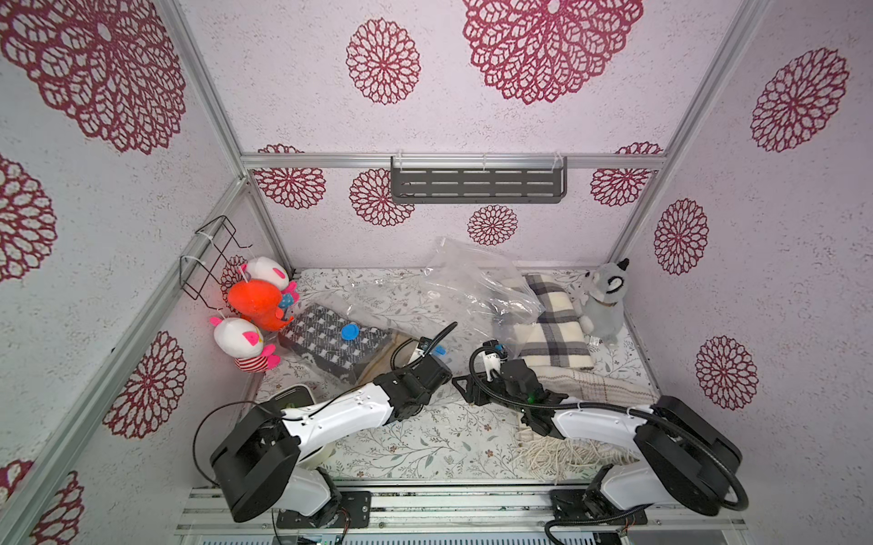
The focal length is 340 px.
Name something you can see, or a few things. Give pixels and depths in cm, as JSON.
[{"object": "grey plush husky toy", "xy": [595, 312], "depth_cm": 98.7}]
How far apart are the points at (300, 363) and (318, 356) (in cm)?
6.8
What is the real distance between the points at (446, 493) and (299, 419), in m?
0.48
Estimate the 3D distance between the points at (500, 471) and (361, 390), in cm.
45.0
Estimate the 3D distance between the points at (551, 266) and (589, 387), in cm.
52.7
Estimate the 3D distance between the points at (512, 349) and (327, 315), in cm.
55.7
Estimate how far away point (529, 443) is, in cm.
82.4
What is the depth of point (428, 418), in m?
0.89
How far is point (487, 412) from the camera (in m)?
0.90
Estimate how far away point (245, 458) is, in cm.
44.7
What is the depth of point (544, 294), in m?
1.12
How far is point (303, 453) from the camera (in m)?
0.46
